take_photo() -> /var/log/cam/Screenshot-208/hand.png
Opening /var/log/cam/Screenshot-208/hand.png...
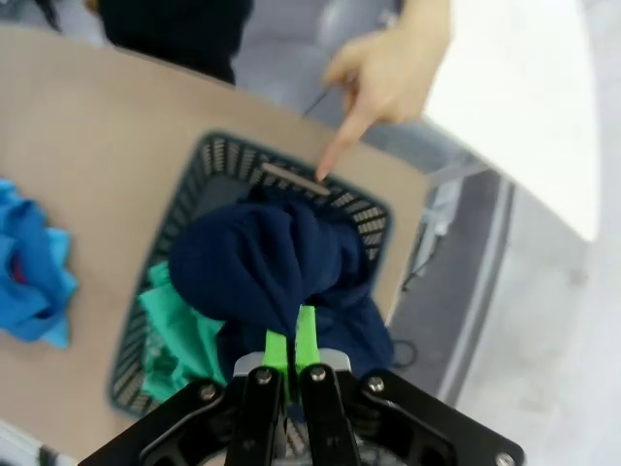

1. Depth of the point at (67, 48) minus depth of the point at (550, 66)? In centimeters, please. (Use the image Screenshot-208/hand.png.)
-28.6
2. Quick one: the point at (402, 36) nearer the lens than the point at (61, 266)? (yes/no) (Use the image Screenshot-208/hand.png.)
yes
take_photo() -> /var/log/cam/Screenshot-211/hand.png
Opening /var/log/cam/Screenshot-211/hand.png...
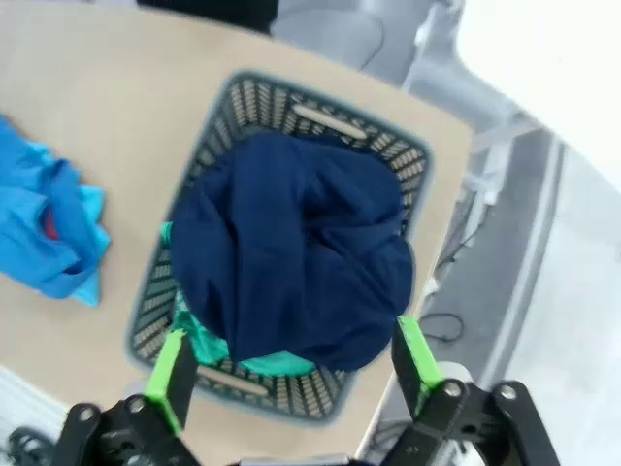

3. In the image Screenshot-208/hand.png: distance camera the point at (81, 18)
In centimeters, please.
115.8
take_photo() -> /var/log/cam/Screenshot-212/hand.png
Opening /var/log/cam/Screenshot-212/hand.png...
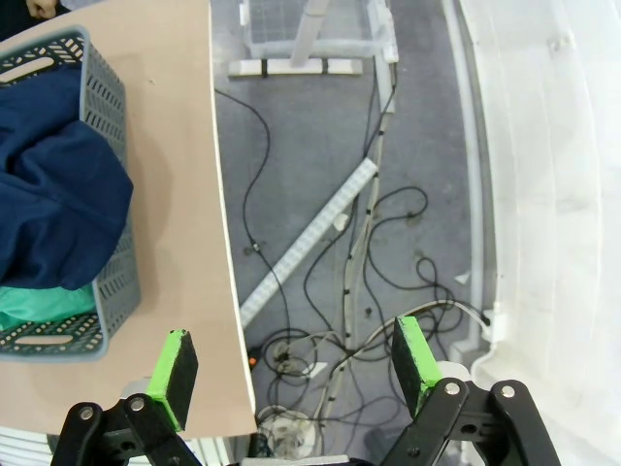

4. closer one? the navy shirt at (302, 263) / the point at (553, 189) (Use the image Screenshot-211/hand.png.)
navy shirt at (302, 263)
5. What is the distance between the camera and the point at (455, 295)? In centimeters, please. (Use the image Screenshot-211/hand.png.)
143.1
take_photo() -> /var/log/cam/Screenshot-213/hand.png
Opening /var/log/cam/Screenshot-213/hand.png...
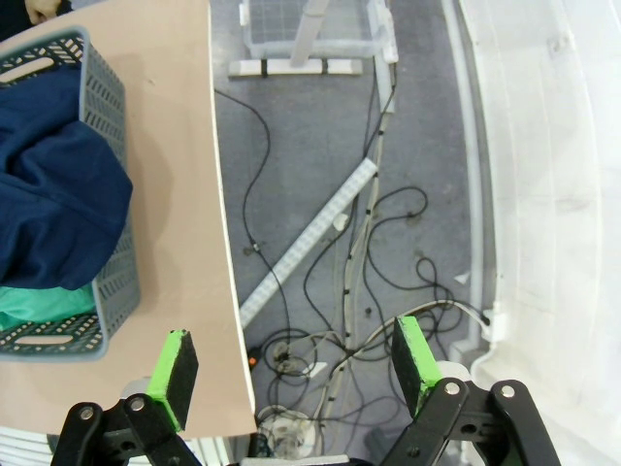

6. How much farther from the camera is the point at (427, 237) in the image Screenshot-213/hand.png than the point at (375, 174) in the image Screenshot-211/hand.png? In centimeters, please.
106.2
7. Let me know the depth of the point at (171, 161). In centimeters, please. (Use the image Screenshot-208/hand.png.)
43.1
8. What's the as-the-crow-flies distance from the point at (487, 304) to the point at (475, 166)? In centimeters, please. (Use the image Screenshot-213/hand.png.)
59.9
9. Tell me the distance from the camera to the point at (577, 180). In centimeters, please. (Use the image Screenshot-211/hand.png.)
132.9
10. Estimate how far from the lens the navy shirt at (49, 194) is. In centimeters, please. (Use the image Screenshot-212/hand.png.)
20.2
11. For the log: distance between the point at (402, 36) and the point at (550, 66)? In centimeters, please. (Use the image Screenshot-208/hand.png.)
72.5
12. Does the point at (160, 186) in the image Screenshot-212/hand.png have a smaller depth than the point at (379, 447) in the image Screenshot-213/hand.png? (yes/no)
yes
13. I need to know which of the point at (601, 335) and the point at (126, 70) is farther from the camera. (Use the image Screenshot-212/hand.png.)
point at (601, 335)
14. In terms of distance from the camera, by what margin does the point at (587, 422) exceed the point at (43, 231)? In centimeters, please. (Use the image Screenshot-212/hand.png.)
57.4
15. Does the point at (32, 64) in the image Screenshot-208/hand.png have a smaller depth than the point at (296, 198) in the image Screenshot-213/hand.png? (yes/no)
yes
